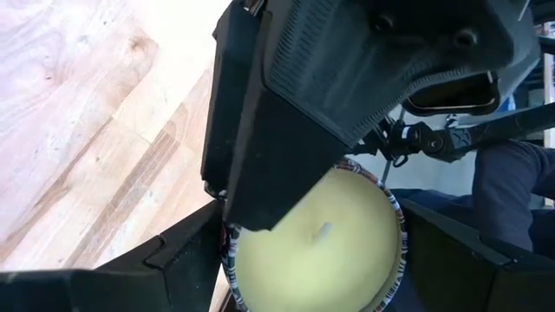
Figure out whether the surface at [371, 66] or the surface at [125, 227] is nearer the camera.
the surface at [371, 66]
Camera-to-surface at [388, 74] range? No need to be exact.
0.07 metres
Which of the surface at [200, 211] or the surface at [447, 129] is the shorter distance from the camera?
the surface at [200, 211]
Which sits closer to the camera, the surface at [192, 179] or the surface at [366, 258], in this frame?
the surface at [366, 258]
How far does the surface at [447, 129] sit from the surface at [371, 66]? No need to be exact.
0.58 metres
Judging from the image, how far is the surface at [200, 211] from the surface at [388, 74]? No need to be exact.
0.07 metres
